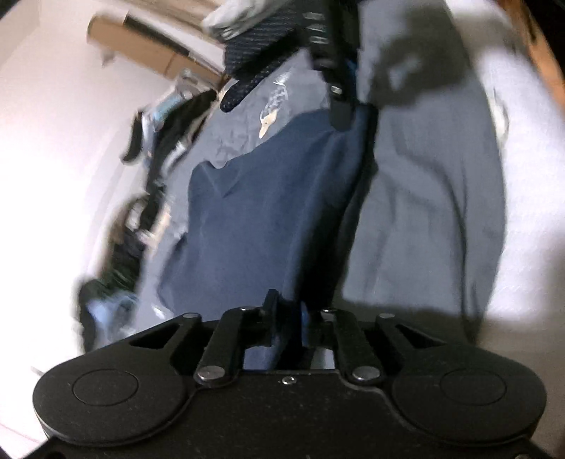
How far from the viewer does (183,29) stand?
1229 mm

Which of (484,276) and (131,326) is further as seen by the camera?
(131,326)

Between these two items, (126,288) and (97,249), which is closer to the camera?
(126,288)

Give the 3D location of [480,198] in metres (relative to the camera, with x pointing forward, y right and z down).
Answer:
(0.109, 0.098, -0.018)

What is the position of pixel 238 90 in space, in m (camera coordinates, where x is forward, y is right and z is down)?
(0.515, -0.114, -0.313)

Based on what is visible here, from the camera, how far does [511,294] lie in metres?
0.09

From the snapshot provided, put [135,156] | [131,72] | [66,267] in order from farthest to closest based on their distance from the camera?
[131,72], [66,267], [135,156]

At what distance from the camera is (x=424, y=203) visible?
132 millimetres

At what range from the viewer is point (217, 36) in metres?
0.42

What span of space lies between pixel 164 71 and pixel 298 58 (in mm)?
1876

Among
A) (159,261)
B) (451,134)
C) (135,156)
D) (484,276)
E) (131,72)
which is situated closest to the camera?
(484,276)

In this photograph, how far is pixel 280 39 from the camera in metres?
0.37

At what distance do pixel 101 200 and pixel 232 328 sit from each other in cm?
187.9

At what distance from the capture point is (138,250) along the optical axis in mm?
829

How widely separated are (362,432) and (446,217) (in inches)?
4.54

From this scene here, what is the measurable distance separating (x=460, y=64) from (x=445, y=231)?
0.13 metres

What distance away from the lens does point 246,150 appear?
0.36m

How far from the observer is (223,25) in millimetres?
377

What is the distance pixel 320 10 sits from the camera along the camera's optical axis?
0.304 ft

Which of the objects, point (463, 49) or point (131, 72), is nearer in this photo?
point (463, 49)

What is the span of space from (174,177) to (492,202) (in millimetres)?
1081

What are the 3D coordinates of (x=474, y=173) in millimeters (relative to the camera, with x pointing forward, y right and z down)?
(114, 100, -32)

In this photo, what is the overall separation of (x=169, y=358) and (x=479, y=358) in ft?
0.29
